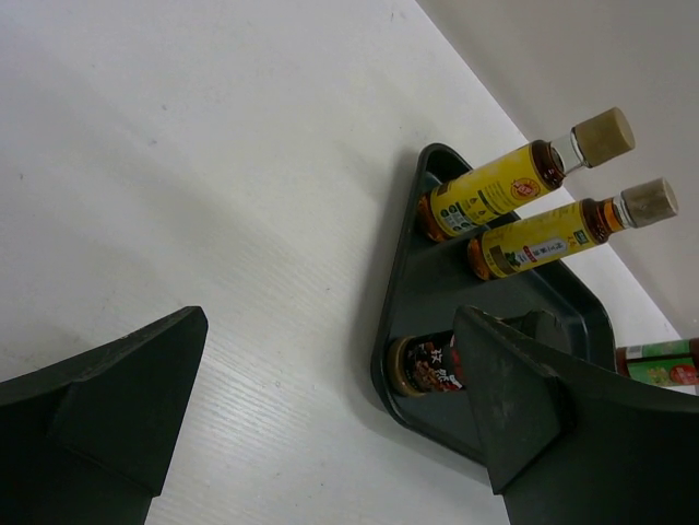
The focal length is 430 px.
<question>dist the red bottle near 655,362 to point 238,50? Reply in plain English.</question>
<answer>Estimated: 55.0 centimetres.</answer>
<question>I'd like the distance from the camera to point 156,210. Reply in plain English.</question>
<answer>It's about 21.5 centimetres away.</answer>
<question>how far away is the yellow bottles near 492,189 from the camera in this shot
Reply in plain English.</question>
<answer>30.0 centimetres, roughly.</answer>
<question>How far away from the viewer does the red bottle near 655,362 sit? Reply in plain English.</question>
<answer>49.5 centimetres or so.</answer>
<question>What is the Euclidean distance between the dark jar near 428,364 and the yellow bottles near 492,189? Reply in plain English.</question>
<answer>roughly 13.2 centimetres</answer>
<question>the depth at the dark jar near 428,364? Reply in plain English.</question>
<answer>Somewhere near 26.0 centimetres.</answer>
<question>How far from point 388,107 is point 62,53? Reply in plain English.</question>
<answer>Just about 24.4 centimetres.</answer>
